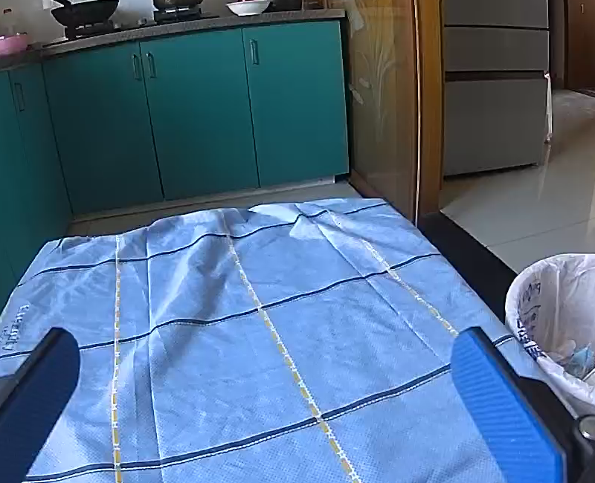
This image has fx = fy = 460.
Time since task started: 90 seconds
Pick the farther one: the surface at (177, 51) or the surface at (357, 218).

surface at (177, 51)

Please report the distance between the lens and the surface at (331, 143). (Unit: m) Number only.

2.05

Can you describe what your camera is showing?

A blue checked cloth covers a surface in front of the gripper, with teal kitchen cabinets behind it and a lined bin to the right.

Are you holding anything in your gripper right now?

No, nothing is held

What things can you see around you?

Blue checked cloth, teal cabinets, lined bin, pans, bowl

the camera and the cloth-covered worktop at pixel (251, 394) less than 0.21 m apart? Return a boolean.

false

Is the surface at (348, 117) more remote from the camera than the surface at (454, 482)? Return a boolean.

true

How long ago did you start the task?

90 seconds ago

